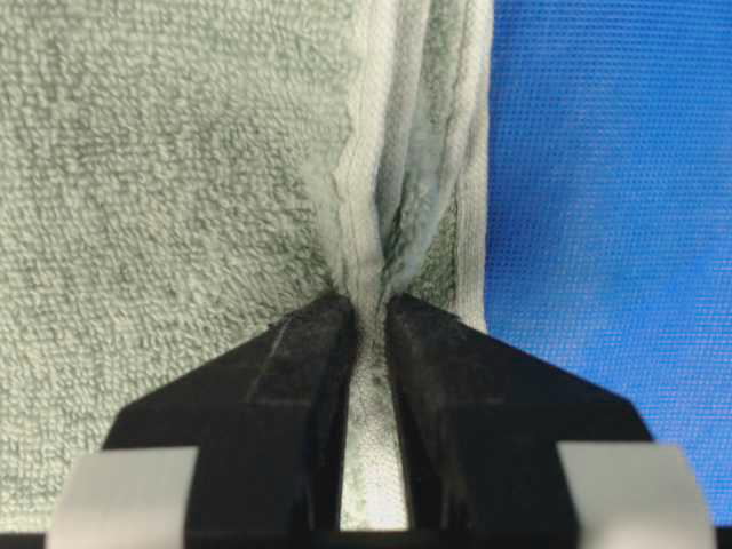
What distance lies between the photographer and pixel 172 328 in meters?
0.147

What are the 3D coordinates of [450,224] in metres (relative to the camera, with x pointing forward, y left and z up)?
(0.149, -0.018, 0.012)

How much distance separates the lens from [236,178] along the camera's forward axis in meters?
0.140

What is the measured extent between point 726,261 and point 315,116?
0.100 meters

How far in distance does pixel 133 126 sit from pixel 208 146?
0.046 ft

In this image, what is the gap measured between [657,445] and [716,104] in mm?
104

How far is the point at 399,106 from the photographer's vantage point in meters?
0.135

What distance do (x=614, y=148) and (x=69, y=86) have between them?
11.0 cm

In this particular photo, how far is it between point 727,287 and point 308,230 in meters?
0.098

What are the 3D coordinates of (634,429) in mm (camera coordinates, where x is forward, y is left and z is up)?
(85, -31, -16)

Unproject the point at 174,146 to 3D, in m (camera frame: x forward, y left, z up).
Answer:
(0.137, 0.035, 0.026)

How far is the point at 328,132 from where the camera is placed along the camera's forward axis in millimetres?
137

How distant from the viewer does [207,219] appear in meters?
0.141

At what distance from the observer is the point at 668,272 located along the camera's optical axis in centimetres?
16.8

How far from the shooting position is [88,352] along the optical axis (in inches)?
5.84

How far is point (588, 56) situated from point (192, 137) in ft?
0.269

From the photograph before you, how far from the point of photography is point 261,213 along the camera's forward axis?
0.142 metres

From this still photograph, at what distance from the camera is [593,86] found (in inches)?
6.09
